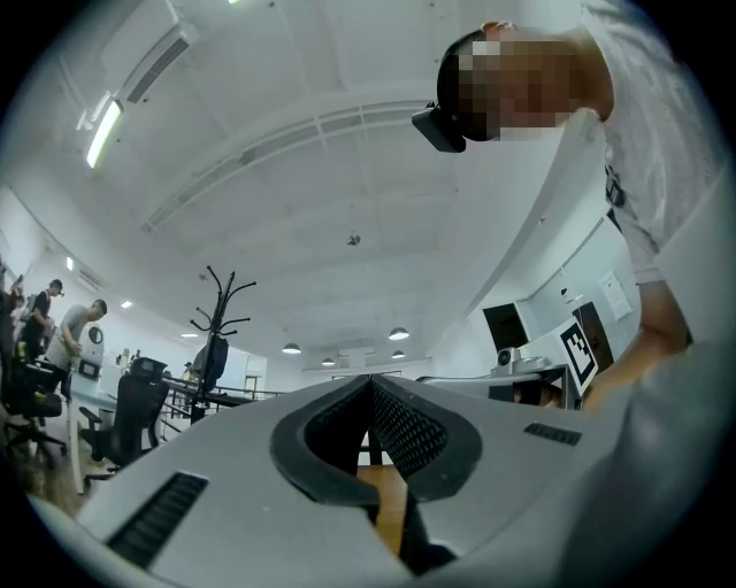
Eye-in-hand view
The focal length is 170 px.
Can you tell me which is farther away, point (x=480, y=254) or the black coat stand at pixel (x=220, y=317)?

point (x=480, y=254)

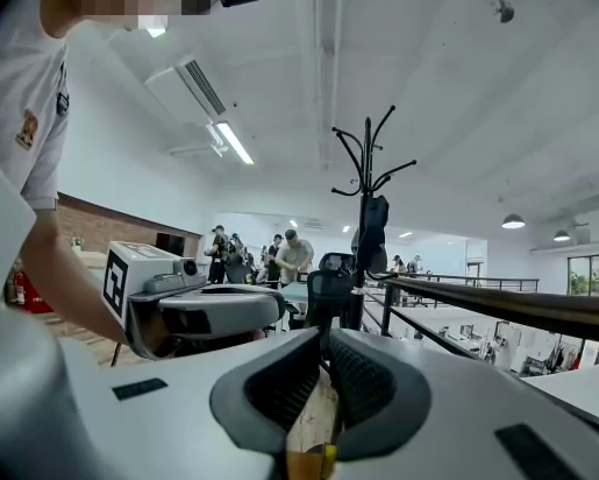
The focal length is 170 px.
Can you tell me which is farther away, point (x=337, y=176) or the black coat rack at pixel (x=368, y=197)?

point (x=337, y=176)

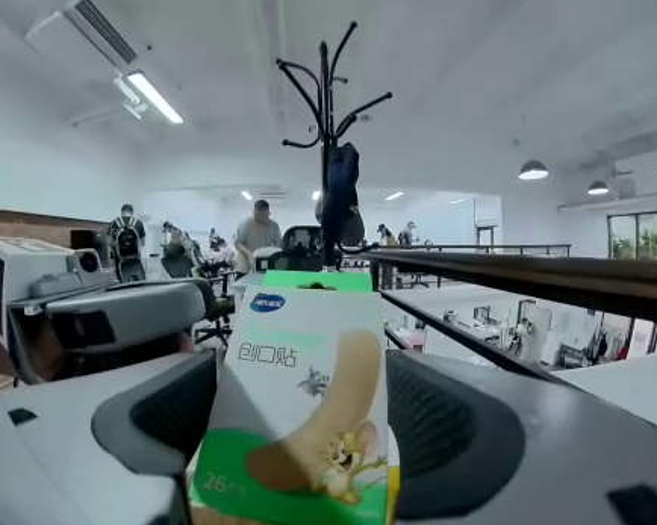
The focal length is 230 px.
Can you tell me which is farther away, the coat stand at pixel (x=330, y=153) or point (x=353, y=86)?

point (x=353, y=86)

